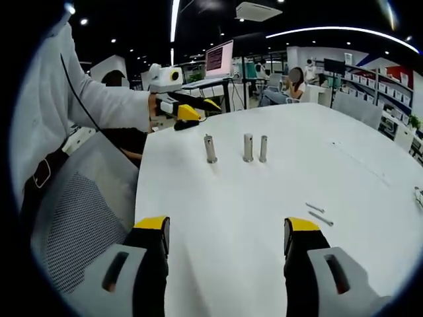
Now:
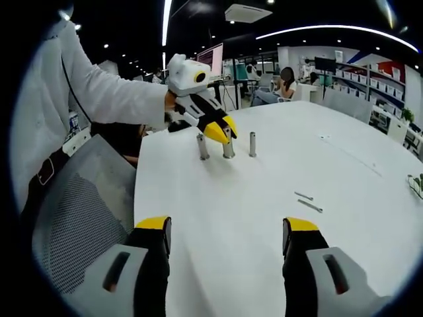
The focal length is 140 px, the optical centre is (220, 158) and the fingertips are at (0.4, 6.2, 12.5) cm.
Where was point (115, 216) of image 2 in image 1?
[116, 215]
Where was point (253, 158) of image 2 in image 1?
[262, 163]
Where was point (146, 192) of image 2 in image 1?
[148, 192]
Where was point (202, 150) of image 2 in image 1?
[209, 152]
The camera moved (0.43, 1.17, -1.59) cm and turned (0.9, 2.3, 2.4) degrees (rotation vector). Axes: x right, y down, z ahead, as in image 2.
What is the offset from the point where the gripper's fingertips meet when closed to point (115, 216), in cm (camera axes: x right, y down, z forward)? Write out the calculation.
Same point in image 1: (116, 215)
Lens distortion: too large to triangulate
Depth by eye ≈ 20.7 cm
Right of the camera ≈ -21.5 cm
Down from the camera ≈ 11.8 cm
From the fingertips = (right, down, depth) − fingertips = (-21.5, 11.8, 20.7) − (0.4, 6.2, 12.5) = (-21.9, 5.6, 8.2) cm
Is that point where the fingertips would close? no
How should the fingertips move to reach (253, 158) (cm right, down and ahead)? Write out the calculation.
Same point in image 1: (262, 163)
Lens distortion: small
Without the rotation = (262, 163) rotated by (-0.9, -2.3, -2.4) degrees = (256, 164)
Parallax in y = 164 − 158 = 6 px, too small to triangulate
Depth by eye ≈ 34.2 cm
Right of the camera ≈ 8.2 cm
Down from the camera ≈ -0.2 cm
From the fingertips = (right, down, depth) − fingertips = (8.2, -0.2, 34.2) − (0.4, 6.2, 12.5) = (7.8, -6.4, 21.7) cm
Is that point where the fingertips would close? no
